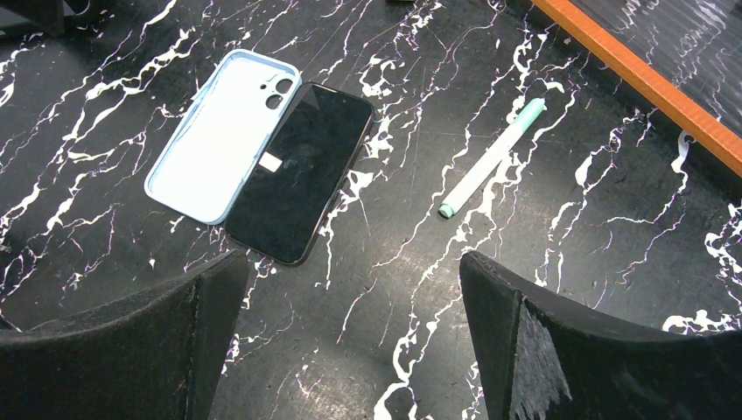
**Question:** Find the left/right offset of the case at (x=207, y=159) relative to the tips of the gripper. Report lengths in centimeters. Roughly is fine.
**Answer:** Lining my fingers up with the case at (x=207, y=159) takes a sideways move of 13 centimeters left.

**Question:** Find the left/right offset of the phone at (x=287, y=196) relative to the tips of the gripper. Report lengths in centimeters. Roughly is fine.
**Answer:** Lining my fingers up with the phone at (x=287, y=196) takes a sideways move of 6 centimeters left.

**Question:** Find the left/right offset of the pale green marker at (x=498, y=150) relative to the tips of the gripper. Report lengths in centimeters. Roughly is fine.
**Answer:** Lining my fingers up with the pale green marker at (x=498, y=150) takes a sideways move of 11 centimeters right.

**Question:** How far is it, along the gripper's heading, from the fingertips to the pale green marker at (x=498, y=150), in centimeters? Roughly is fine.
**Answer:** The axial distance from the jaws to the pale green marker at (x=498, y=150) is 14 centimeters.

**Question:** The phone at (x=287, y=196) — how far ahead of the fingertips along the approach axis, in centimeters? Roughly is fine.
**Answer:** Looking down the gripper's axis, the fingertips are behind the phone at (x=287, y=196) by 12 centimeters.

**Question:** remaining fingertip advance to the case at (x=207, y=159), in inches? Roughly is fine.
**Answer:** Along the gripper's pointing direction, the case at (x=207, y=159) lies ahead of the fingertips by 6 inches.

